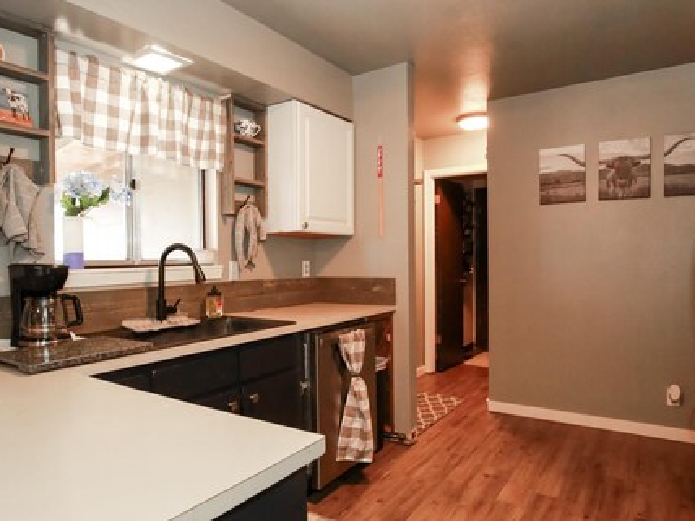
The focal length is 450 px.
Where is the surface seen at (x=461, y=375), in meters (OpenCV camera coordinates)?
(1.13, 1.16, 4.65)

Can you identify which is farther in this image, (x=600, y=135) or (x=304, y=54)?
(x=600, y=135)

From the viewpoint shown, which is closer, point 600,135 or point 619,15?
point 619,15

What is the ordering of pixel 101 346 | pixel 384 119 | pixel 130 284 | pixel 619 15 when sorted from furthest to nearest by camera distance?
pixel 384 119, pixel 619 15, pixel 130 284, pixel 101 346

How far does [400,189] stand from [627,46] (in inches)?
59.6

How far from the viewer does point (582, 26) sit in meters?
2.56

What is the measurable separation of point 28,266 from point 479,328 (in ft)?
17.2

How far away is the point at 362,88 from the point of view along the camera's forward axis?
10.2 feet

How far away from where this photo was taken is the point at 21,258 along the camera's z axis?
1.63 m

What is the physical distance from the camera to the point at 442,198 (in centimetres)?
472

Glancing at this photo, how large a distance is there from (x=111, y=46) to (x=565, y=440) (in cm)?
341

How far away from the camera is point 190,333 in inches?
75.5

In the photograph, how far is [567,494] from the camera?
92.3 inches

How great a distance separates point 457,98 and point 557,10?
3.99 feet

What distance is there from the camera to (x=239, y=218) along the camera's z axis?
2576 mm

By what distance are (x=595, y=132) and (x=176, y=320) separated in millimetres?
3032

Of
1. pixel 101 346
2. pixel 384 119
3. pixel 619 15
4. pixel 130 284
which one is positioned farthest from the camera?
pixel 384 119

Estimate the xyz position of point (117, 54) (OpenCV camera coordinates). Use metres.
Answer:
(-1.04, -0.93, 2.00)

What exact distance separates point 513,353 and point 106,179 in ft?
9.92

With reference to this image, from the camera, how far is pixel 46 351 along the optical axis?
53.9 inches

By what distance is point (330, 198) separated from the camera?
287 cm

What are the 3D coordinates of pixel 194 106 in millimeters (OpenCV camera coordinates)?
(-811, -806, 2342)

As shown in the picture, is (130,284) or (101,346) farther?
(130,284)
